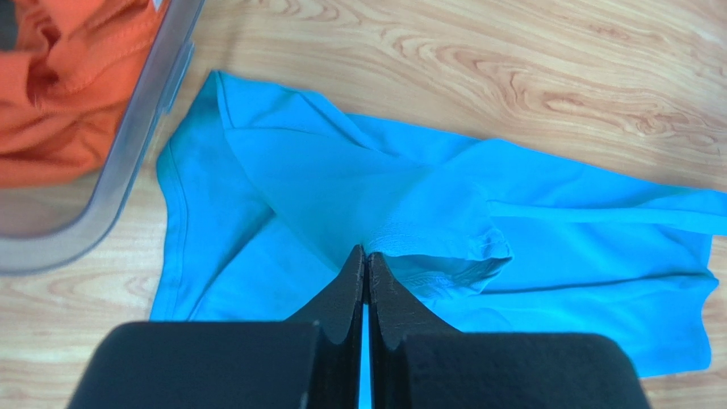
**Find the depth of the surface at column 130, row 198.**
9.7 in

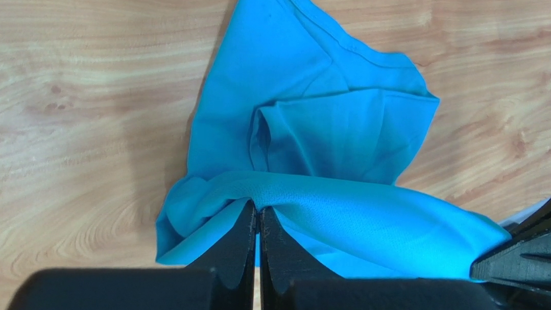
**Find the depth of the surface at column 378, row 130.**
13.5 in

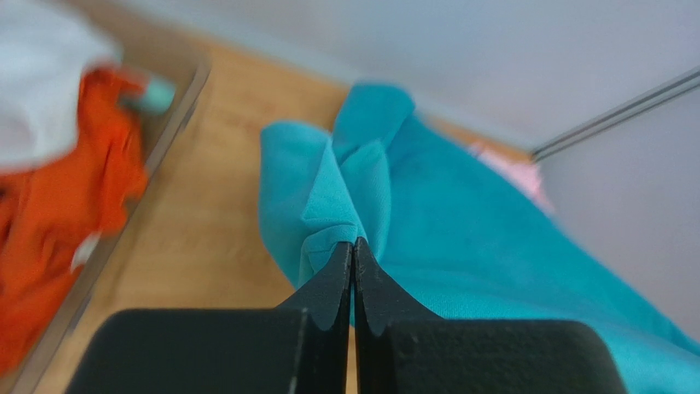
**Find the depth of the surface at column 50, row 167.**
10.8 in

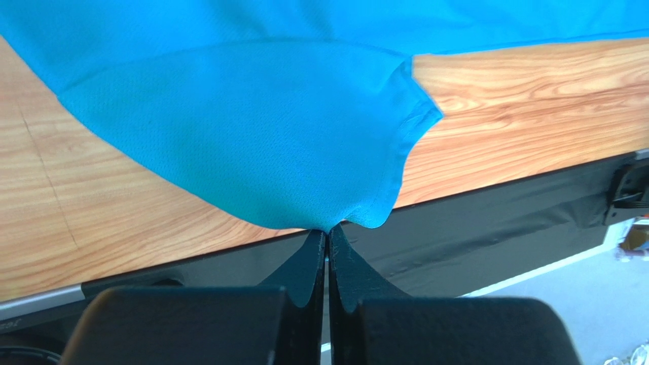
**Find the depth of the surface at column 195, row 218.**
7.9 in

